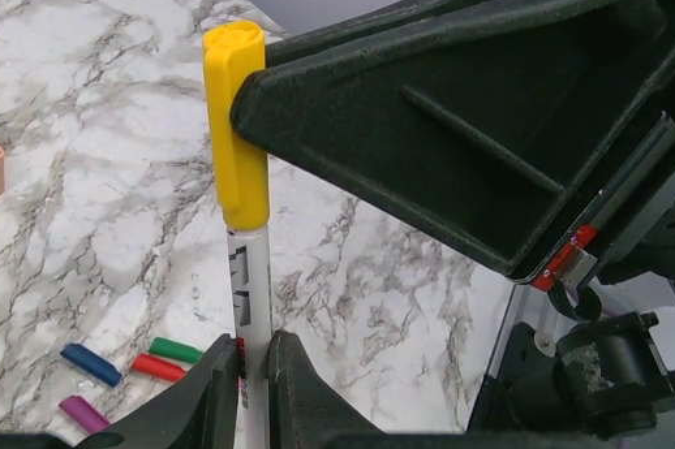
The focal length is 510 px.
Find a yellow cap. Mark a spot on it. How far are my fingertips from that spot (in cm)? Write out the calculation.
Where the fingertips would meet: at (254, 345), depth ≈ 14.9 cm
Yellow cap: at (232, 47), depth ≈ 9.4 cm
Forward = object depth - fingertip depth = 9.4 - 14.9 = -5.5 cm
Right of the fingertips ≈ -0.1 cm
Down from the fingertips ≈ -6.2 cm
Straight-line distance = √(forward² + right² + down²) = √((-5.5)² + (-0.1)² + (-6.2)²) = 8.3 cm
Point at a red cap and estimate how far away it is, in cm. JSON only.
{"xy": [149, 365], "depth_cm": 35.7}
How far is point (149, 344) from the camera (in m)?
0.37
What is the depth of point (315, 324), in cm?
44.5
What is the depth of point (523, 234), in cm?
12.6
